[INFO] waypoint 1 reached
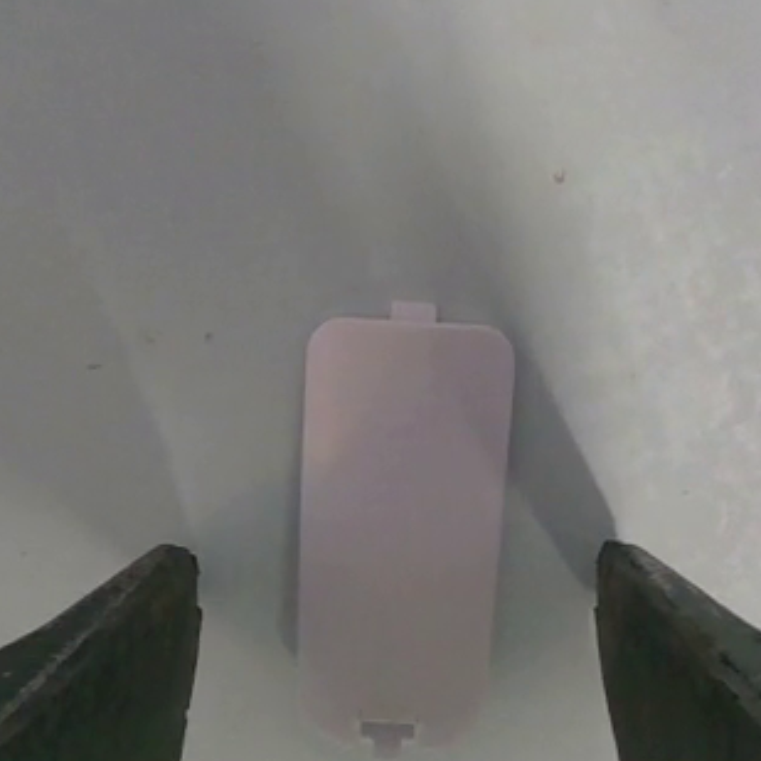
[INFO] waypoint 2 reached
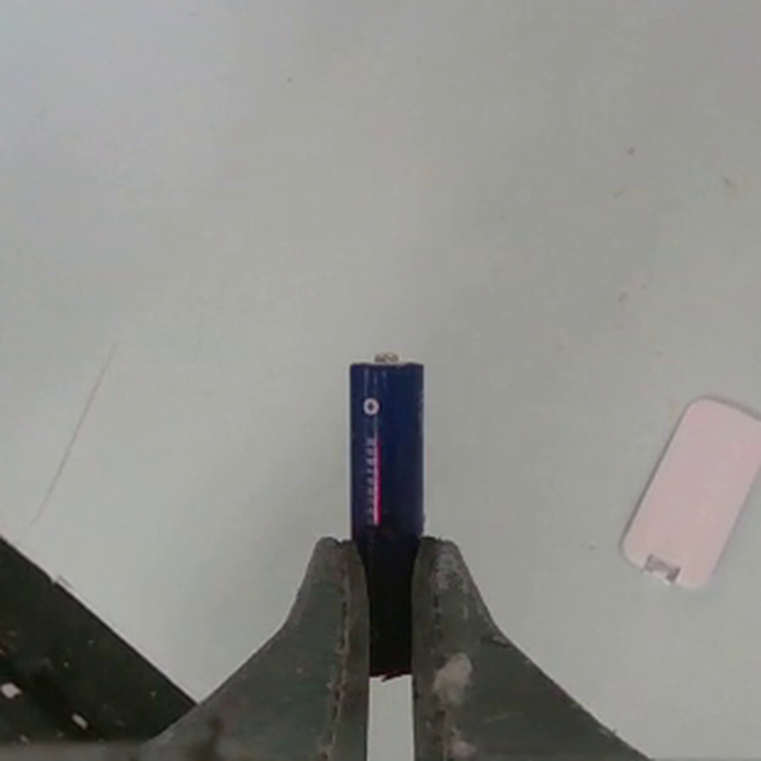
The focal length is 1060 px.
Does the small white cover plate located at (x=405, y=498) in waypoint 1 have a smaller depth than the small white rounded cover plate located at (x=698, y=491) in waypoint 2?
yes
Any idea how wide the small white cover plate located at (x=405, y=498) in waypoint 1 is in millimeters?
~29 millimetres
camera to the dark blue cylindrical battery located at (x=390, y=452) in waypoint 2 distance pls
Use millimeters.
~139 millimetres
